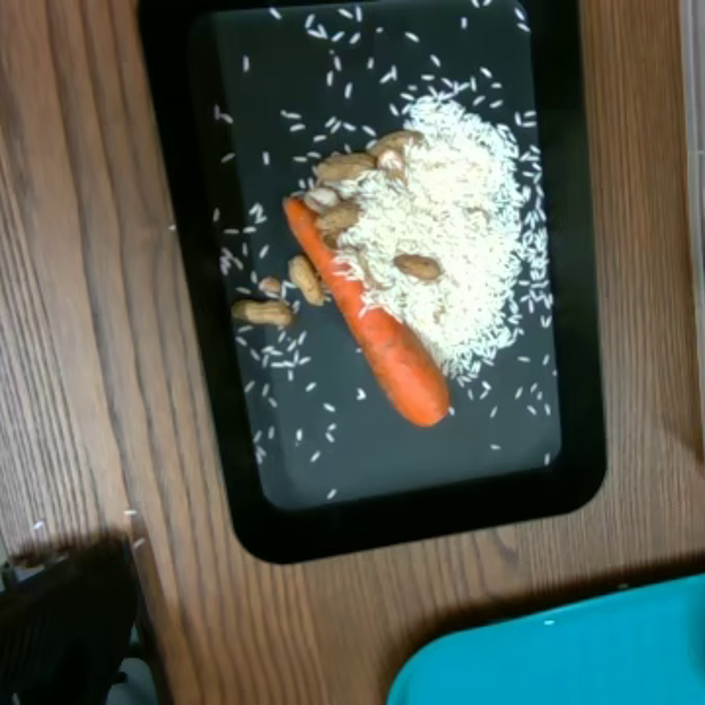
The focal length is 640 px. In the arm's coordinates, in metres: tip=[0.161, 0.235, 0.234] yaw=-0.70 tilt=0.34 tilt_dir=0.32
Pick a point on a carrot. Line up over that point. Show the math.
Carrot: at (408, 375)
Where the gripper would land: (353, 344)
Gap right in the image ≈ 0.025 m
Gap up in the image ≈ -0.011 m
Image right, in the arm's axes = (cos(yaw), sin(yaw)) = (cos(-0.70), sin(-0.70)) = (0.765, -0.644)
Image up, in the arm's axes = (-sin(yaw), cos(yaw)) = (0.644, 0.765)
Move = gap right × image right + gap up × image up = 0.025 × (0.765, -0.644) + (-0.011) × (0.644, 0.765) = (0.012, -0.025) m
Goal = tip + move = (0.161, 0.235) + (0.012, -0.025) = (0.173, 0.210) m
Distance to move = √(0.012² + (-0.025)²) = 0.028 m
Lined up before moving (within 0.02 m)? 0.028 ≥ 0.02, so no
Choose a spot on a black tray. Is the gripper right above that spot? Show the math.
Black tray: at (404, 482)
Where the gripper would land: (353, 344)
Gap right in the image ≈ 0.026 m
Gap up in the image ≈ -0.076 m
Image right, in the arm's axes = (cos(yaw), sin(yaw)) = (cos(-0.70), sin(-0.70)) = (0.765, -0.644)
Image up, in the arm's axes = (-sin(yaw), cos(yaw)) = (0.644, 0.765)
Move = gap right × image right + gap up × image up = 0.026 × (0.765, -0.644) + (-0.076) × (0.644, 0.765) = (-0.029, -0.075) m
Goal = tip + move = (0.161, 0.235) + (-0.029, -0.075) = (0.132, 0.160) m
Distance to move = √((-0.029)² + (-0.075)²) = 0.080 m
Lined up (within 0.02 m)? 0.080 ≥ 0.02, so no
